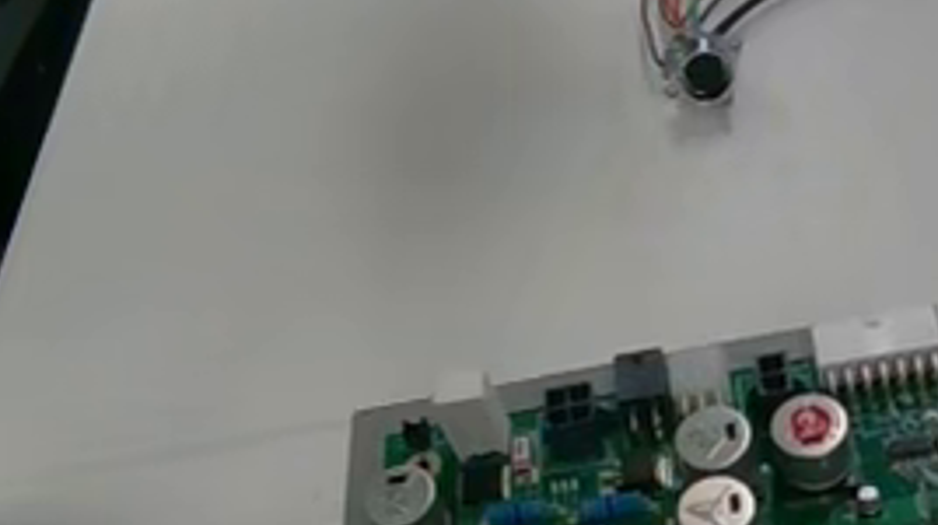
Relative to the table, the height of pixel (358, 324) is 0 millimetres.
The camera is 412 millimetres above the table.
